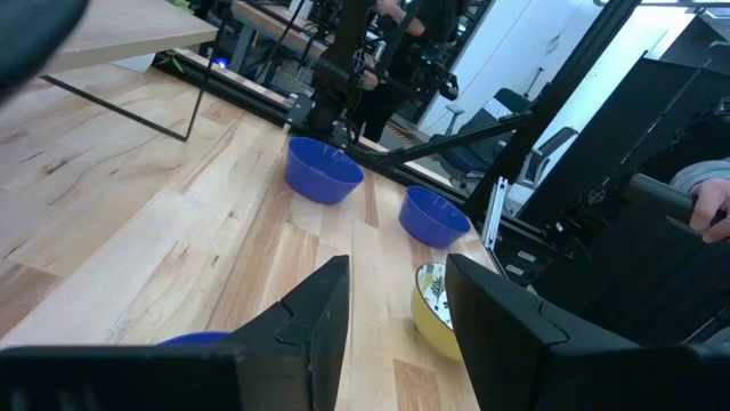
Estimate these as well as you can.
### Say whether the arm needs to shift left or right to align with the blue bowl near (333,182).
a: right
b: left
b

### Quick check: fingertips to the blue bowl near (333,182), along the approach axis, how far?
a: 0.784 m
b: 1.604 m
c: 0.384 m
c

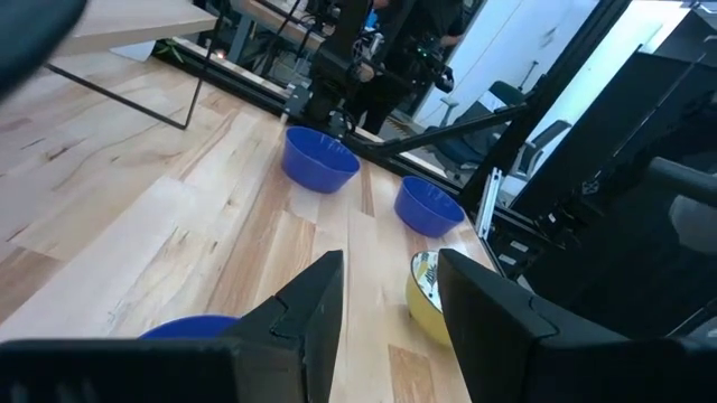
### Say whether the arm needs to shift left or right to align with the blue bowl near (322,167).
a: right
b: left
b

### Quick check: fingertips to the blue bowl near (322,167), along the approach axis, how far?
a: 0.381 m
b: 0.763 m
a

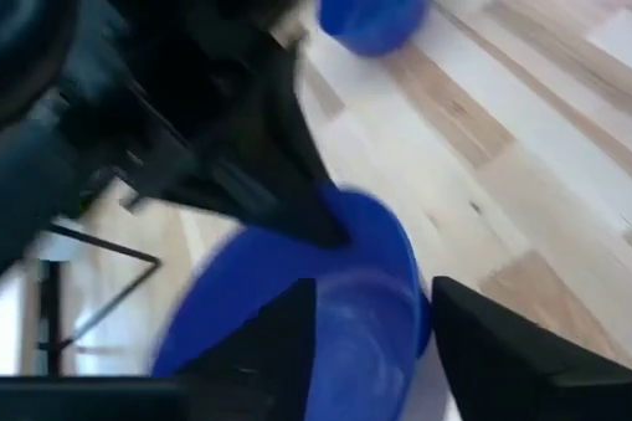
### Quick check: fingertips to the blue bowl near (371,306), along the approach axis, how far?
a: 0.045 m
b: 0.105 m
c: 0.069 m
d: 0.160 m
a

